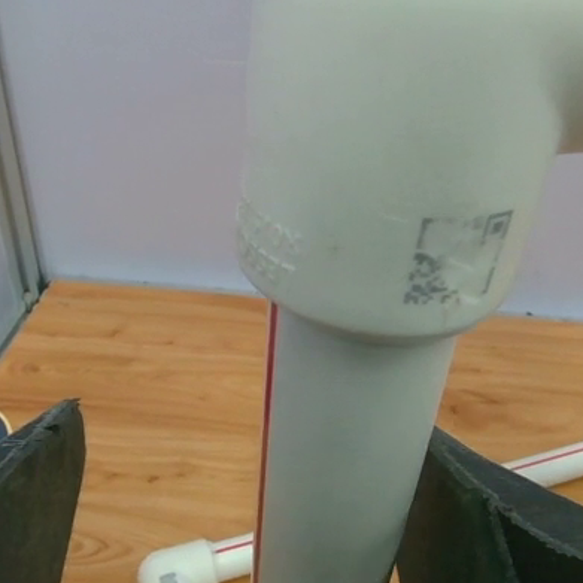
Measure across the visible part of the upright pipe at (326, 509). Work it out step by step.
Physical size ≈ 2.3 cm
Opposite edges: (258, 497), (404, 524)
Size in pixels = √((404 - 258)² + (524 - 497)²) = 148 px
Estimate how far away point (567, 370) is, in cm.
60.7
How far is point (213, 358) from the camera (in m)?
0.616
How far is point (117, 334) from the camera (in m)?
0.646
